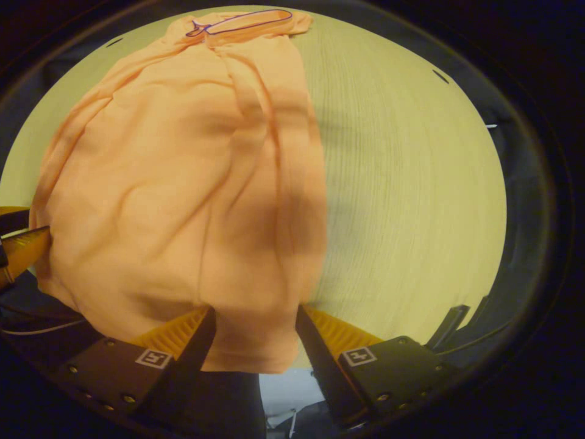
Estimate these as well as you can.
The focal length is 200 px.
Q1. The point at (162, 185) and the point at (359, 240): which one is nearer to the camera?
A1. the point at (162, 185)

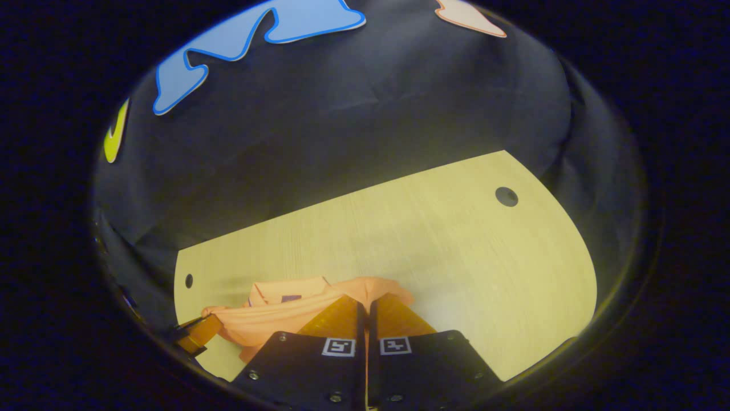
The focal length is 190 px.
Q2. The point at (502, 193) and the point at (366, 97): which one is nearer to the camera?
A2. the point at (366, 97)

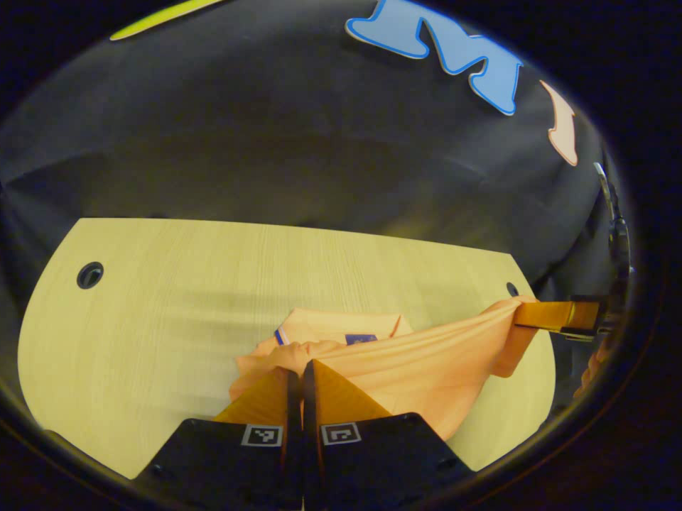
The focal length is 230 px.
Q3. The point at (354, 422) and the point at (238, 169): which one is nearer to the camera?
A3. the point at (354, 422)

